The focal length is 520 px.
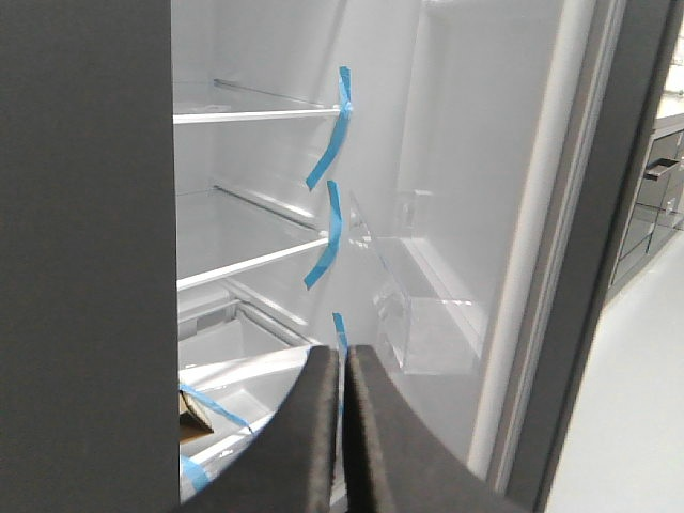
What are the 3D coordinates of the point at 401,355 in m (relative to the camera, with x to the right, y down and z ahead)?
(0.055, 0.116, 0.497)

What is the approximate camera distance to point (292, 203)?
30.53 inches

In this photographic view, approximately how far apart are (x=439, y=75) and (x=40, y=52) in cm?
37.4

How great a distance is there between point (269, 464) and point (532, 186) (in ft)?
1.229

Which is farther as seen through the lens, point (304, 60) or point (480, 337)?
point (304, 60)

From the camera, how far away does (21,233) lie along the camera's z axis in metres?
0.291

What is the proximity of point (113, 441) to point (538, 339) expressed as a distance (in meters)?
0.343

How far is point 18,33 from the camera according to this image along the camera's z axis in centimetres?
25.7

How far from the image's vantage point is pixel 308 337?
0.810 meters

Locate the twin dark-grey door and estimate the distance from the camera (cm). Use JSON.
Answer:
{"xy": [87, 258], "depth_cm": 31.6}

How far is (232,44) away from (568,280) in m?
0.598

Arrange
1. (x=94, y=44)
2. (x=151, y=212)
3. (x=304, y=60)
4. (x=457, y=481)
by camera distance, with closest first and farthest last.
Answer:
(x=457, y=481) < (x=94, y=44) < (x=151, y=212) < (x=304, y=60)

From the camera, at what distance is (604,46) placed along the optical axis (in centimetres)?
36.3

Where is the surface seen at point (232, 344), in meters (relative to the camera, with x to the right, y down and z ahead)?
(-0.187, 0.189, 0.887)

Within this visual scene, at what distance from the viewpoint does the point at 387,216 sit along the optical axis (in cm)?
64.6

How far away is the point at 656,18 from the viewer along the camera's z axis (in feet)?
1.120

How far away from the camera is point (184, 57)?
0.800 metres

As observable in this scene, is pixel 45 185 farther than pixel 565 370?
No
